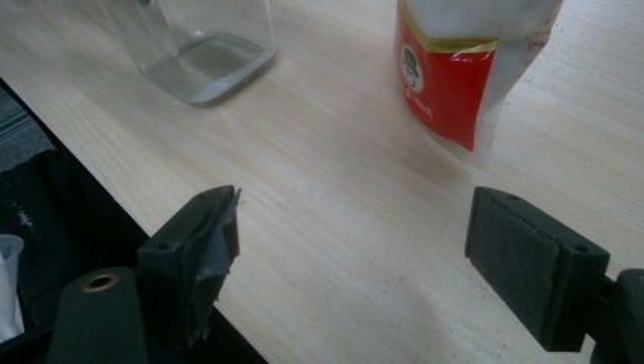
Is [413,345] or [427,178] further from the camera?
[427,178]

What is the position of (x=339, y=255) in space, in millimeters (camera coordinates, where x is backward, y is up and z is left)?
(-143, -32, -8)

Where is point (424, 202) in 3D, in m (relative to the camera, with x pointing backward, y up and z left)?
(-0.155, -0.010, -0.048)

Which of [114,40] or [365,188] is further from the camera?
[114,40]

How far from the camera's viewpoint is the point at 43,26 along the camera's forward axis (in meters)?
0.261

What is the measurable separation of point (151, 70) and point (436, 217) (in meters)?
0.204

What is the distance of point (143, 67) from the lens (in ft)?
0.735

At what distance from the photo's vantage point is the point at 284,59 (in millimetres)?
220

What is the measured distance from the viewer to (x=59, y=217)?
0.868 ft

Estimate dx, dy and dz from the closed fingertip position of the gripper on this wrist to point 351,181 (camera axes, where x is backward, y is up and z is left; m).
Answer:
(-0.051, 0.007, -0.006)

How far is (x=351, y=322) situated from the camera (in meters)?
0.127

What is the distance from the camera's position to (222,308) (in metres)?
0.132

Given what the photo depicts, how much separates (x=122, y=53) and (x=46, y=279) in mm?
171

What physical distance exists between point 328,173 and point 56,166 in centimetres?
27.2

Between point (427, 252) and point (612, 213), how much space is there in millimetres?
88

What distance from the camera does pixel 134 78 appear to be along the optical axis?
21.8cm

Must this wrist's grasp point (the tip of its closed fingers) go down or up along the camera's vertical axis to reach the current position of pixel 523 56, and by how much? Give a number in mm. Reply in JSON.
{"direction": "up", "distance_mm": 51}

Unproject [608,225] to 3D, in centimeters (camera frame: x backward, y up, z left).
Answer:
(-14.5, -1.9, -12.7)

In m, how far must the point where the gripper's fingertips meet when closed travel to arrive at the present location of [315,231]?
0.042

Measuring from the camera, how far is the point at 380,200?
157 millimetres

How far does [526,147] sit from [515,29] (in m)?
0.083

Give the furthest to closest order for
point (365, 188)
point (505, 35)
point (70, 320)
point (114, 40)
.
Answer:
point (114, 40), point (365, 188), point (505, 35), point (70, 320)

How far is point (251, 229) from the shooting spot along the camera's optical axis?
15.1 centimetres

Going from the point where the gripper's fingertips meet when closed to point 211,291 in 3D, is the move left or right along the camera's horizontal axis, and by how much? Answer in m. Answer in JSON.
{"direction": "left", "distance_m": 0.033}

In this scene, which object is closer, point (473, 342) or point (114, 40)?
point (473, 342)

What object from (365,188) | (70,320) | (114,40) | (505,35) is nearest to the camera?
(70,320)

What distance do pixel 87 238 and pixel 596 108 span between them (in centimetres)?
35.5
